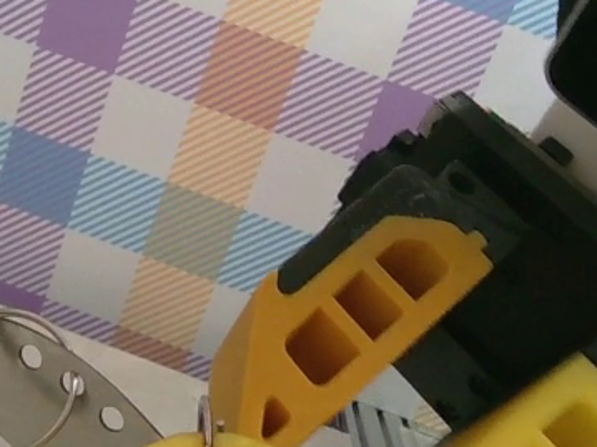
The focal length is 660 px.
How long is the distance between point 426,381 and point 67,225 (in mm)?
599

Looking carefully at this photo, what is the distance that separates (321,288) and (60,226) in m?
0.636

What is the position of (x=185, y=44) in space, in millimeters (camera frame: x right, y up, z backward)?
(-116, 183, -659)

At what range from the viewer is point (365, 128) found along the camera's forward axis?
68.8cm

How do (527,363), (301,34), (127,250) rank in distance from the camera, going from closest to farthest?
(527,363), (301,34), (127,250)

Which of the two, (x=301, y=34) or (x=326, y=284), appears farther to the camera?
(x=301, y=34)

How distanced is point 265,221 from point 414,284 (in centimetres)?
57.8

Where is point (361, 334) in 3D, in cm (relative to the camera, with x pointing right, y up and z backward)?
(1.1, -1.9, -11.6)

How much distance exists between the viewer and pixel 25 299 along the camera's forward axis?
712mm

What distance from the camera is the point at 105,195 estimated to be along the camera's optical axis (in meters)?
0.690

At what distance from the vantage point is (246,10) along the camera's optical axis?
0.654 meters

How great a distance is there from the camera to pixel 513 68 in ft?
2.235

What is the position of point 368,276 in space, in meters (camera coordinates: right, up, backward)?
(0.012, -0.010, -0.121)

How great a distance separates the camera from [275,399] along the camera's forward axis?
11.0 cm

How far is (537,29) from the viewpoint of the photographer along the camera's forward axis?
0.673m

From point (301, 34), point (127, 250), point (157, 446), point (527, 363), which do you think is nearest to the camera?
point (157, 446)

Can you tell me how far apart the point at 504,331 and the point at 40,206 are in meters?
0.629

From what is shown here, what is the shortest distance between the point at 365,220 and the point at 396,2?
22.87 inches

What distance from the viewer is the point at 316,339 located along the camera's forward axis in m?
0.119

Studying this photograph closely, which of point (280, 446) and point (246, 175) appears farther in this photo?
point (246, 175)

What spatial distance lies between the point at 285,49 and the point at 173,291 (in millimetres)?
286

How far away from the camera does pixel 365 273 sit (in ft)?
0.399
